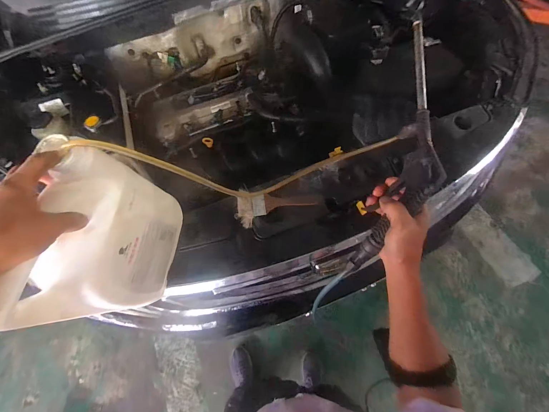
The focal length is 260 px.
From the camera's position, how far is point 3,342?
1244 mm

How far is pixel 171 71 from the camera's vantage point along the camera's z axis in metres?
1.067

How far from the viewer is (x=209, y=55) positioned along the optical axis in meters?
1.073

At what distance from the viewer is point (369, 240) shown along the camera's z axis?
39.5cm

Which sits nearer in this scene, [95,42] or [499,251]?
[95,42]

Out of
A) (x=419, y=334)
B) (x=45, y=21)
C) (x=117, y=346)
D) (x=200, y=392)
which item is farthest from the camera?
(x=117, y=346)

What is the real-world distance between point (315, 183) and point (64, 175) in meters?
0.427

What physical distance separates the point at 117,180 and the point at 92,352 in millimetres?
1472

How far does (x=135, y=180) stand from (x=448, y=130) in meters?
0.698

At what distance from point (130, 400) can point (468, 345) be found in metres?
1.616

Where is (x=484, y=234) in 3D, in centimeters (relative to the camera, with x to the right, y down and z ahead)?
(116.0, 15.9, 142.4)

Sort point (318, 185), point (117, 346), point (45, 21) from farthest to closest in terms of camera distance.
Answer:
point (117, 346), point (45, 21), point (318, 185)

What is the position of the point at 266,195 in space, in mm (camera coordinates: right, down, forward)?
(-18, -22, 549)

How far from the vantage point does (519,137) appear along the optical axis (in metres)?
1.827

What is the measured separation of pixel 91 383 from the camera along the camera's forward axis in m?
1.294

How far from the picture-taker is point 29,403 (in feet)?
3.923

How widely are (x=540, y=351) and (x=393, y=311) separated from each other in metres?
1.393

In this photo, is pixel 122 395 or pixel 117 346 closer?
pixel 122 395

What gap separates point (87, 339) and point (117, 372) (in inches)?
9.37

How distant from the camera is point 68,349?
4.392 feet

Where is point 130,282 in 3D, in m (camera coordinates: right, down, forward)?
(-0.219, 0.116, 0.391)

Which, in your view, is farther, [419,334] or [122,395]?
[122,395]

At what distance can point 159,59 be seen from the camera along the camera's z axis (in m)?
1.013
